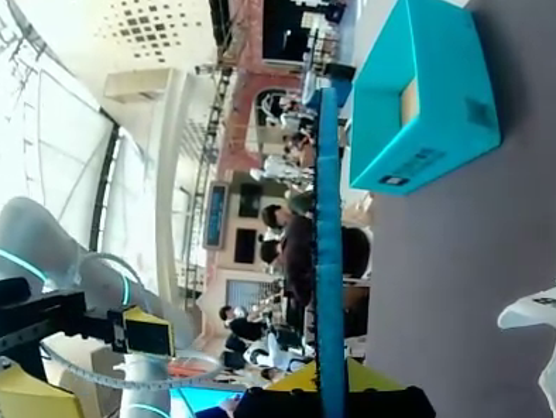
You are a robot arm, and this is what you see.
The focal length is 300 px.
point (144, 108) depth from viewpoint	25 feet
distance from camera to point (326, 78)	15 feet
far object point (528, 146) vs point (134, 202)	Point (134, 202)
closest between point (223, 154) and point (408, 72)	Point (408, 72)
